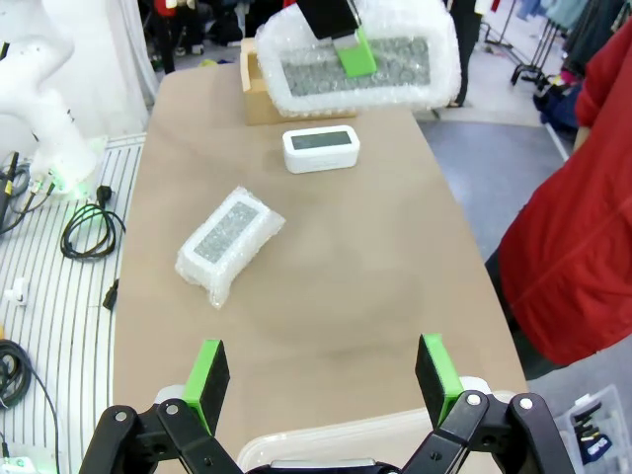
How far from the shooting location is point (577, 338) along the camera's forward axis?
515 mm

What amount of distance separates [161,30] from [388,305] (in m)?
2.042

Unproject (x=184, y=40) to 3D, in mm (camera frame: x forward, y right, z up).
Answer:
(2486, -1081, 1658)

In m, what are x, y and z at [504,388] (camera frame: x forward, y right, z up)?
(0.446, 0.275, -0.212)

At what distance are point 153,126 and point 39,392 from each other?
614 mm

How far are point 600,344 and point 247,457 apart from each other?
611 millimetres

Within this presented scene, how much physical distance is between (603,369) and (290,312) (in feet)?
5.996

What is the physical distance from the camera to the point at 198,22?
2394 mm

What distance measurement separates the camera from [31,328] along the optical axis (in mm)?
576

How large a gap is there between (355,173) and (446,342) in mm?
344

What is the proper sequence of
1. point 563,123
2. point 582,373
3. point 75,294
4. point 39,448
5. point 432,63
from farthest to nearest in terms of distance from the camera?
1. point 563,123
2. point 582,373
3. point 75,294
4. point 39,448
5. point 432,63

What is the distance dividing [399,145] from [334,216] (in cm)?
23.9

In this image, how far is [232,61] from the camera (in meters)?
2.487

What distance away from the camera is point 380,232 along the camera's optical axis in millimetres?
588

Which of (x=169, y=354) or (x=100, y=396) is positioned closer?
(x=169, y=354)

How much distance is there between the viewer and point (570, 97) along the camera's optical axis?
2094 mm

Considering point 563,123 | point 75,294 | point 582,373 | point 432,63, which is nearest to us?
point 432,63

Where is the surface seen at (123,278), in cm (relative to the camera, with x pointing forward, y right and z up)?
(51.6, -30.6, -5.7)

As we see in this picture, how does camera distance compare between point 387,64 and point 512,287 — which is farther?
point 512,287

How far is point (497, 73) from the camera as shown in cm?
279.4

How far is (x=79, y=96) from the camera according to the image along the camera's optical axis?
5.100ft

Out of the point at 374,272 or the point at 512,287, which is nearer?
the point at 374,272

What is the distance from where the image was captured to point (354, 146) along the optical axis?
0.633 meters
